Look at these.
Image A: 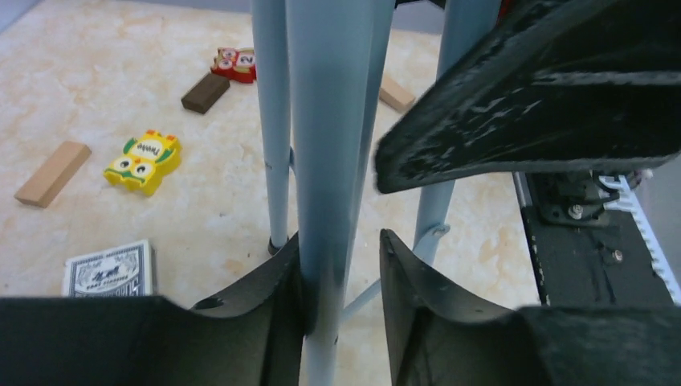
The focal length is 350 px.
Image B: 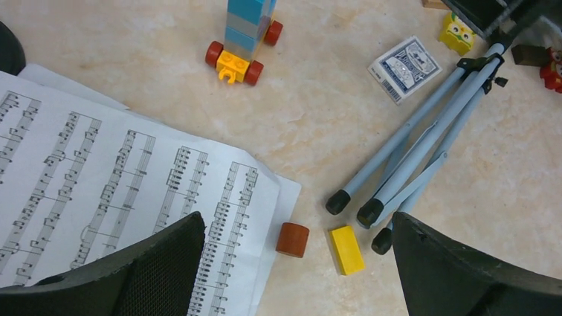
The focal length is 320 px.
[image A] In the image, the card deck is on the left.
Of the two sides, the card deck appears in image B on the right.
